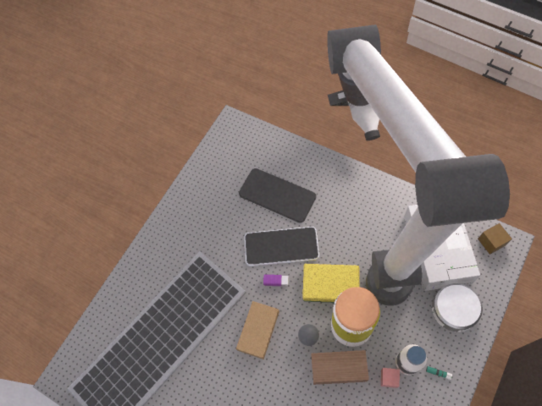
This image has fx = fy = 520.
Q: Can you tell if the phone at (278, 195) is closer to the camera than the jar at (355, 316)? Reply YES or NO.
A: NO
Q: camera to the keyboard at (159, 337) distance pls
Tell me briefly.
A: Roughly 98.6 centimeters.
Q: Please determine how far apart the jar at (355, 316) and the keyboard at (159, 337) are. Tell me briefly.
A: Close to 38.6 centimeters.
